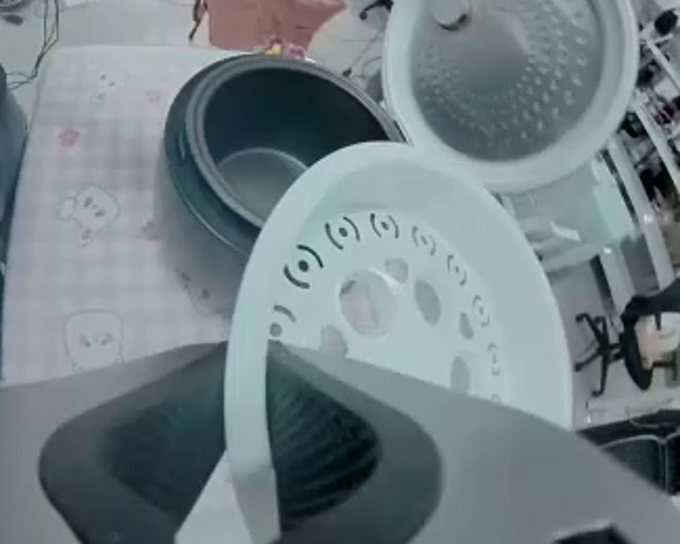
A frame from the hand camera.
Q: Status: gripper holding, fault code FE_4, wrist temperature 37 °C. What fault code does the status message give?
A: The fault code is FE_4.
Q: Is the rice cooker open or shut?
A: The rice cooker is open.
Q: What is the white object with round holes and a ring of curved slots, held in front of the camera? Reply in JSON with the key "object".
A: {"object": "steamer tray"}
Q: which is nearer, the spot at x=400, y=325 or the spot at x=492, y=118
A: the spot at x=400, y=325
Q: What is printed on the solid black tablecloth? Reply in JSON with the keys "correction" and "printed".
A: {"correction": "The tablecloth is not solid black; it is pale with a pinkish check pattern.", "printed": "cartoon characters and small pink flowers"}
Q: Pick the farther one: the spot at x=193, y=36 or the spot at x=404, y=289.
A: the spot at x=193, y=36
